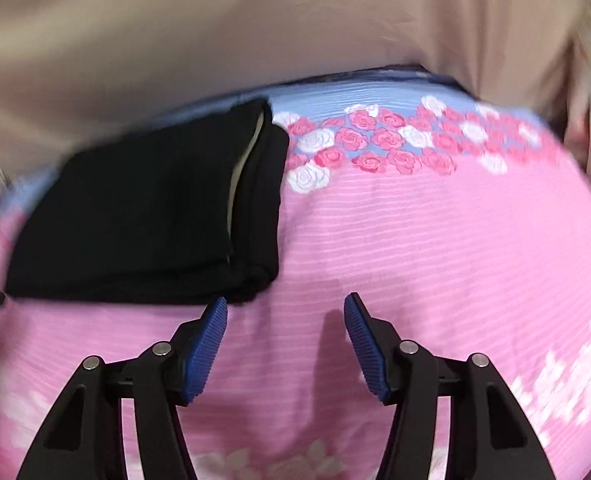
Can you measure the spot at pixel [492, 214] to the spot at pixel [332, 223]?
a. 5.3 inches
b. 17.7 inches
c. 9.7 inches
a
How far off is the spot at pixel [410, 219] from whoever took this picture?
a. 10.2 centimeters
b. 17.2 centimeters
b
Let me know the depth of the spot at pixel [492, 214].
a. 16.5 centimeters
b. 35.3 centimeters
a
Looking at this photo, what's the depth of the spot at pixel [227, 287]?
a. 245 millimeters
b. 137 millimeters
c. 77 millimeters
b
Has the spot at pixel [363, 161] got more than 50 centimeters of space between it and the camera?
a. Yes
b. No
b
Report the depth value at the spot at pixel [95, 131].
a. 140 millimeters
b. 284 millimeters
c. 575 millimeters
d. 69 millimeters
b
